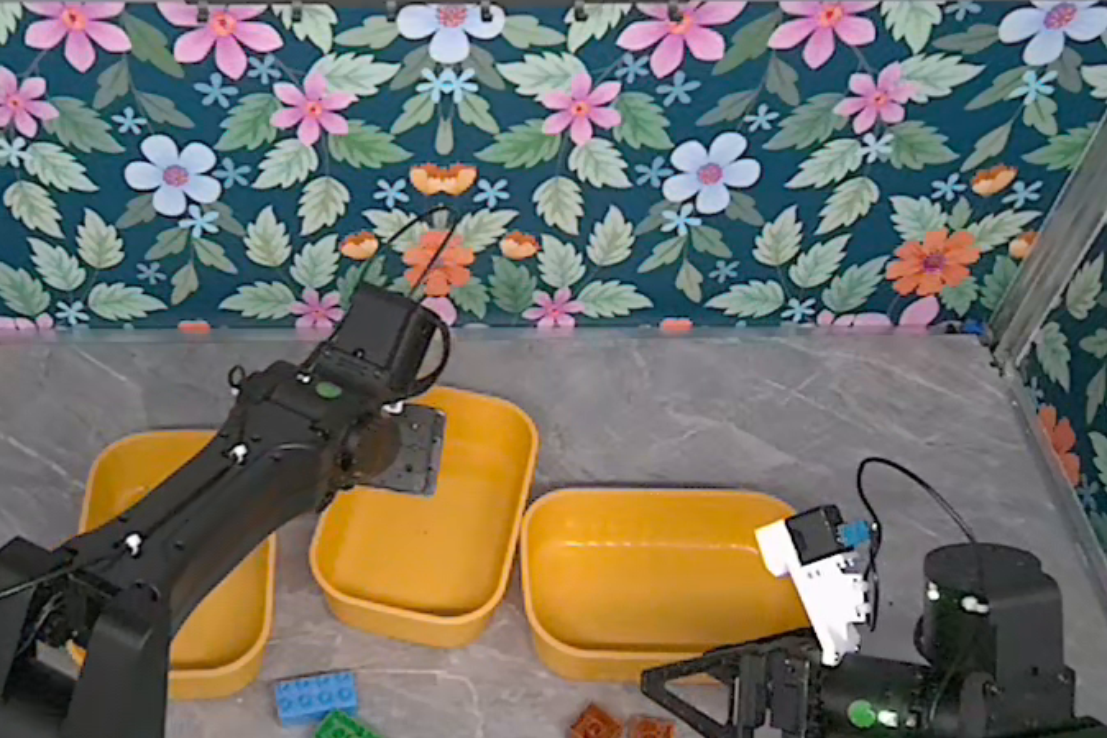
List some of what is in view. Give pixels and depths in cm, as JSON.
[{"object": "blue lego brick", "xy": [307, 699], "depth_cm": 95.6}]
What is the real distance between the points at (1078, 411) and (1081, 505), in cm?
9.0
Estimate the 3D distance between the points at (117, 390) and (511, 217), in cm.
42.1
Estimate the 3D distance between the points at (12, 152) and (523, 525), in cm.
57.0
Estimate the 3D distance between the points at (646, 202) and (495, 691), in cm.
49.0
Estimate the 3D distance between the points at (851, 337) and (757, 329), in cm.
9.5
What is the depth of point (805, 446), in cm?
113.5
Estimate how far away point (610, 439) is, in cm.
113.7
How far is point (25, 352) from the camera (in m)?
1.215
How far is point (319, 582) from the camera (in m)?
0.969
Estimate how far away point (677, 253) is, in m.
1.189
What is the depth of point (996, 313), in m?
1.236
